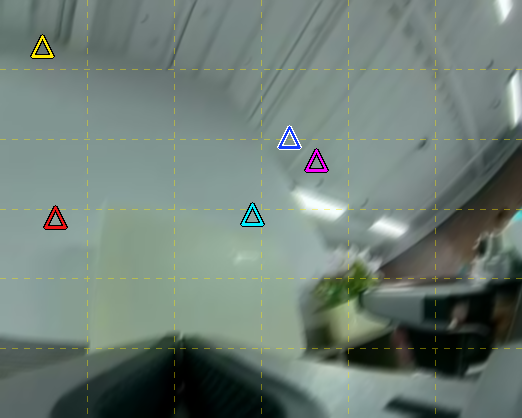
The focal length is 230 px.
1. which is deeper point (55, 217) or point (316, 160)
point (316, 160)
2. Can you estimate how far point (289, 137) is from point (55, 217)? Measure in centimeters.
232.5 centimeters
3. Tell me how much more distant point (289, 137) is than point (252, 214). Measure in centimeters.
169.0 centimeters
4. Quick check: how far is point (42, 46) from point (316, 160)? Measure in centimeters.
277.5 centimeters
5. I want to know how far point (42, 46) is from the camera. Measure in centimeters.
80.3 centimeters
